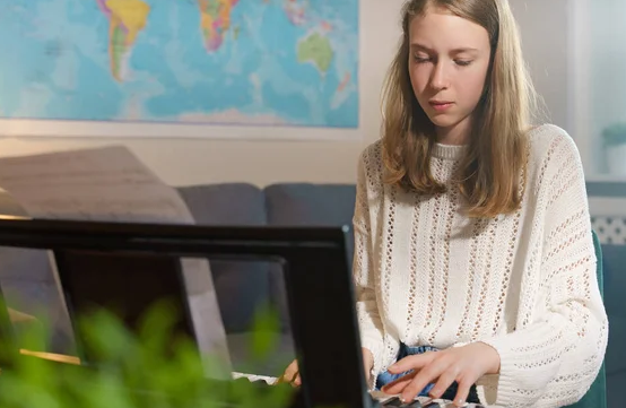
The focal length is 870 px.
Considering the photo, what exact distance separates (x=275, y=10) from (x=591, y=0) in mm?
1226

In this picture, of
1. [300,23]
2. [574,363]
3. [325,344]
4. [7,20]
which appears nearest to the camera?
[325,344]

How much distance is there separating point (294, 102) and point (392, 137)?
1952 millimetres

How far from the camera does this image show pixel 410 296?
4.52 ft

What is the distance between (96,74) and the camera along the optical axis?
291cm

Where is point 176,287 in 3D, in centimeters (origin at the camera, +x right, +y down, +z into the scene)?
(-8, 5, 50)

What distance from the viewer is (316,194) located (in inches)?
124

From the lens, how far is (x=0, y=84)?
8.97ft

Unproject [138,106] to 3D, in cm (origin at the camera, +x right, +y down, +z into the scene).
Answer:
(-61, -34, 300)

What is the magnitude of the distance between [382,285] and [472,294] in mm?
142

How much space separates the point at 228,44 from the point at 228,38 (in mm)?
20

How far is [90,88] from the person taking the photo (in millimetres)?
2907

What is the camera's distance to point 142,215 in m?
2.89

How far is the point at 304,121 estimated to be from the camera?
3357mm

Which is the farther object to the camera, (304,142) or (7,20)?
(304,142)

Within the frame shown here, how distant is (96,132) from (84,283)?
2.48 metres

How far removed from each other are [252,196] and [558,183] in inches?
75.8

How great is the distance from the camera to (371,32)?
3.48 m

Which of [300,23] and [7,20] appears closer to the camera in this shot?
[7,20]

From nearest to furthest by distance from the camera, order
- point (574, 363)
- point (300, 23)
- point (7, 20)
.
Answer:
point (574, 363) < point (7, 20) < point (300, 23)

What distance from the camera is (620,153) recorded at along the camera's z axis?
3.26m

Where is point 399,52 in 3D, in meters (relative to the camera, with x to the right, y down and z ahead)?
(0.14, -0.25, 1.42)
